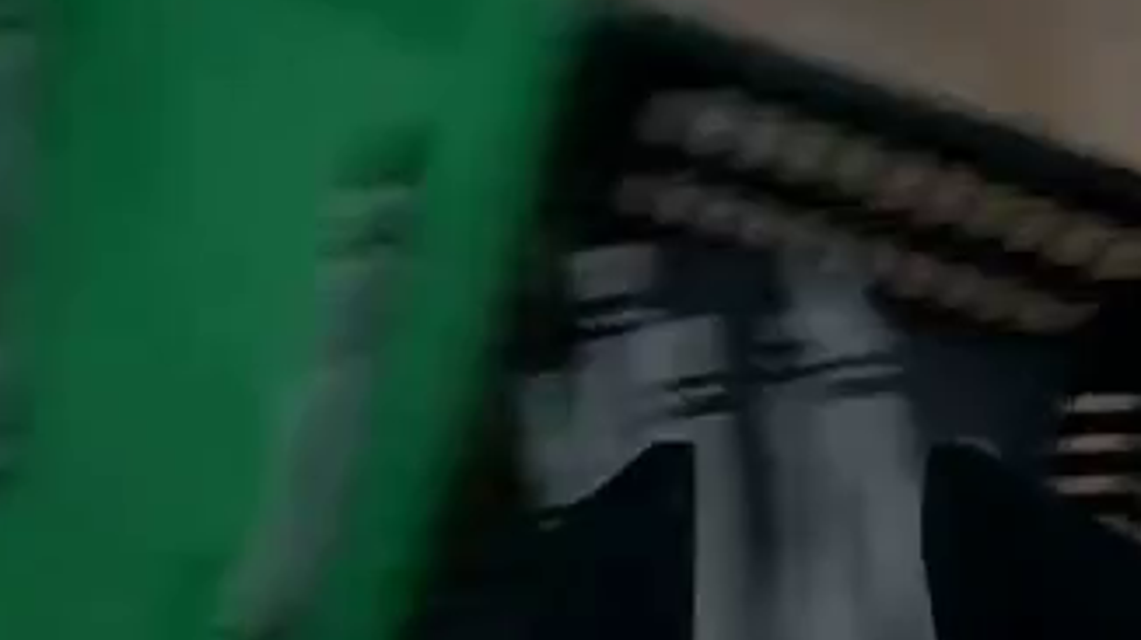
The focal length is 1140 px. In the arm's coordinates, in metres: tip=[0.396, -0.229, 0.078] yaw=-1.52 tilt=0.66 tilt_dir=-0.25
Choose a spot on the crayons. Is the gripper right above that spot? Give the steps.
Crayons: pixel (796, 540)
Spot straight below the gripper: (674, 550)
Error right in the picture ~ 0.018 m
Error up in the picture ~ 0.001 m
Picture right, in the arm's axes = (cos(yaw), sin(yaw)) = (cos(-1.52), sin(-1.52)) = (0.051, -0.999)
Picture up, in the arm's axes = (-sin(yaw), cos(yaw)) = (0.999, 0.051)
Move = error right * picture right + error up * picture up = 0.018 * (0.051, -0.999) + 0.001 * (0.999, 0.051) = (0.002, -0.018) m
Goal = tip + move = (0.396, -0.229) + (0.002, -0.018) = (0.398, -0.247) m
Length of the move = sqrt(0.002**2 + (-0.018)**2) = 0.018 m
Lined up (within 0.02 m)? 0.018 < 0.02, so yes
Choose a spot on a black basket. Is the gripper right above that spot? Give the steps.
Black basket: pixel (1128, 365)
Spot straight below the gripper: (674, 550)
Error right in the picture ~ 0.069 m
Error up in the picture ~ 0.028 m
Picture right, in the arm's axes = (cos(yaw), sin(yaw)) = (cos(-1.52), sin(-1.52)) = (0.051, -0.999)
Picture up, in the arm's axes = (-sin(yaw), cos(yaw)) = (0.999, 0.051)
Move = error right * picture right + error up * picture up = 0.069 * (0.051, -0.999) + 0.028 * (0.999, 0.051) = (0.031, -0.068) m
Goal = tip + move = (0.396, -0.229) + (0.031, -0.068) = (0.427, -0.297) m
Length of the move = sqrt(0.031**2 + (-0.068)**2) = 0.075 m
Lined up (within 0.02 m)? 0.075 >= 0.02, so no
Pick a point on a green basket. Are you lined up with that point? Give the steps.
Green basket: pixel (43, 155)
Spot straight below the gripper: (674, 550)
Error right in the picture ~ -0.098 m
Error up in the picture ~ 0.056 m
Picture right, in the arm's axes = (cos(yaw), sin(yaw)) = (cos(-1.52), sin(-1.52)) = (0.051, -0.999)
Picture up, in the arm's axes = (-sin(yaw), cos(yaw)) = (0.999, 0.051)
Move = error right * picture right + error up * picture up = -0.098 * (0.051, -0.999) + 0.056 * (0.999, 0.051) = (0.051, 0.101) m
Goal = tip + move = (0.396, -0.229) + (0.051, 0.101) = (0.447, -0.128) m
Length of the move = sqrt(0.051**2 + 0.101**2) = 0.113 m
Lined up (within 0.02 m)? 0.113 >= 0.02, so no
